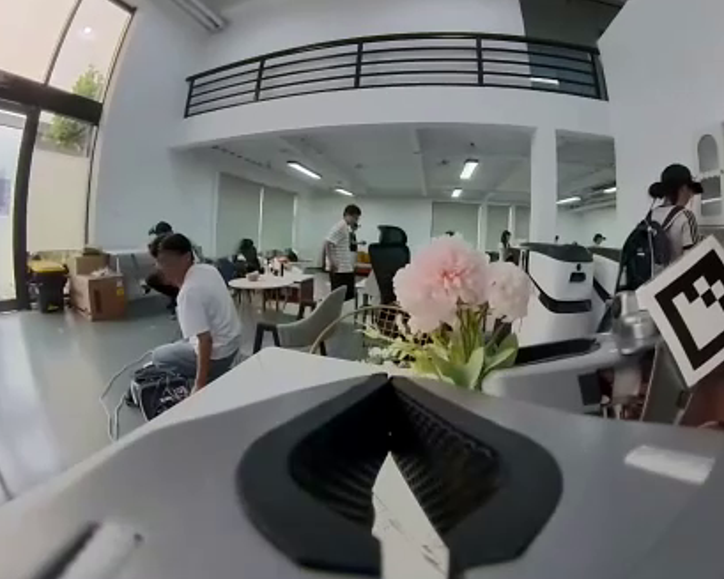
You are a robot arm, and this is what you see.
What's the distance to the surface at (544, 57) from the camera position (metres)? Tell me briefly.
Around 2.08m.
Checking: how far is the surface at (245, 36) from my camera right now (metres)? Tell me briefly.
3.01m, roughly.
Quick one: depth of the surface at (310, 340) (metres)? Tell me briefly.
It's about 1.29m away.
